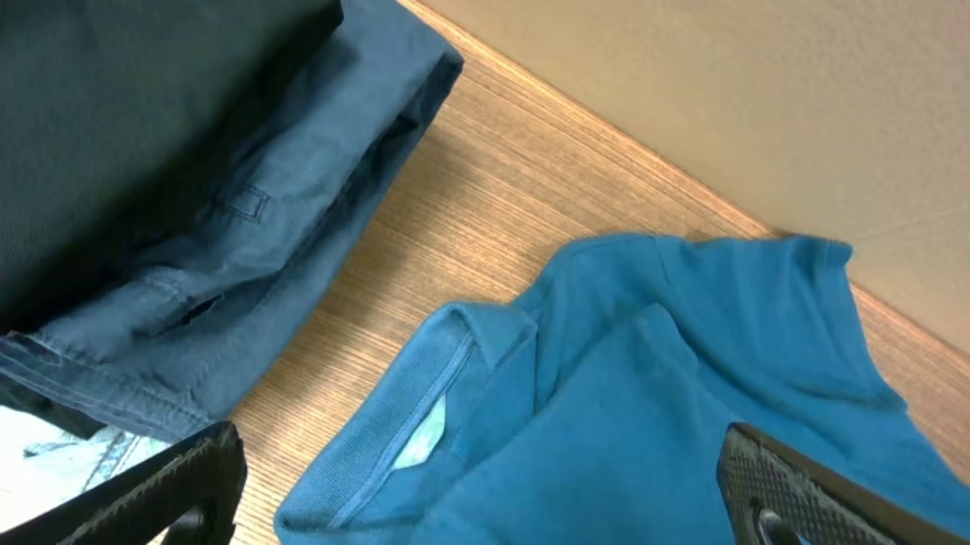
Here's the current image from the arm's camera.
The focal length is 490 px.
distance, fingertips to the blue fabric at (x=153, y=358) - 18 centimeters.
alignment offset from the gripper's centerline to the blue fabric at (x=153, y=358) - Left: 14 centimeters / down: 5 centimeters.
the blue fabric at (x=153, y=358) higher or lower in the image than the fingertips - Higher.
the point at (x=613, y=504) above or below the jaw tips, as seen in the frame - Below.
